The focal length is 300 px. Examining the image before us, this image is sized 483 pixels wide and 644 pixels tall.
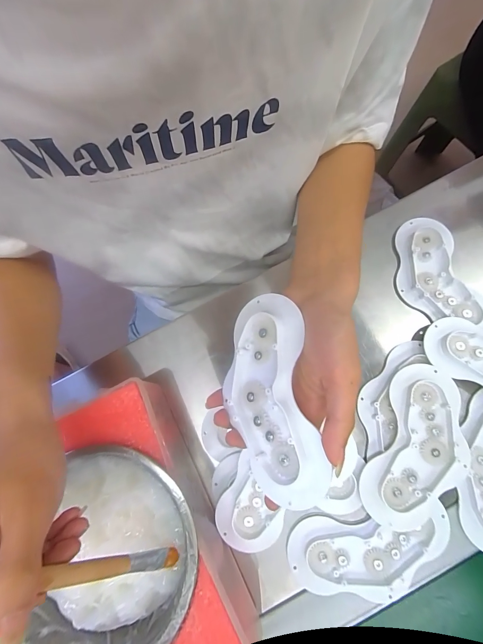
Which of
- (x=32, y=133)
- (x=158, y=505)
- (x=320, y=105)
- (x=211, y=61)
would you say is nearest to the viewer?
(x=211, y=61)

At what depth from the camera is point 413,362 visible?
0.312 meters

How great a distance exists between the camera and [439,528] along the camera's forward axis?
275mm

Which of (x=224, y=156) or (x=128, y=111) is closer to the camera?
(x=128, y=111)

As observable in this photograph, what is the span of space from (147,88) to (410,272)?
0.996 ft

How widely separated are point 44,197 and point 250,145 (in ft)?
0.614

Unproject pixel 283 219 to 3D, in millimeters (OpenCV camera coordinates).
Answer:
(53, -130, 381)

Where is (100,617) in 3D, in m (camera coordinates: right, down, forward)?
(-0.115, 0.240, 0.242)

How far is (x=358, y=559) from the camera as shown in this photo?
27.6 cm

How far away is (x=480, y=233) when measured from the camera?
0.352m

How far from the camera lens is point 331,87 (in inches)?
8.86

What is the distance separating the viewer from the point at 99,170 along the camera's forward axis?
245mm

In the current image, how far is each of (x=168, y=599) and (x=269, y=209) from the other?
1.306 feet

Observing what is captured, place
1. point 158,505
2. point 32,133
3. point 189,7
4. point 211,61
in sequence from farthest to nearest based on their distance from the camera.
1. point 158,505
2. point 32,133
3. point 211,61
4. point 189,7

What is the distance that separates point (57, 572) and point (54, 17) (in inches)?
12.00

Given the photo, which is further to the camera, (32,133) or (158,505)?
(158,505)

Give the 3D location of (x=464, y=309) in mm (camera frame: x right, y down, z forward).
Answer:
(238, -14, 320)

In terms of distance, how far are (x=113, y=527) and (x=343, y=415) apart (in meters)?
0.226

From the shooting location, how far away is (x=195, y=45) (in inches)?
6.73

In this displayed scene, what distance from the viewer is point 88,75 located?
6.67 inches

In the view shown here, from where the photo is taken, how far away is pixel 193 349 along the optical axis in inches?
24.12

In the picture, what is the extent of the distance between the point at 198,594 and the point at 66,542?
109 millimetres

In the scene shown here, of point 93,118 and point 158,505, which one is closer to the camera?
point 93,118
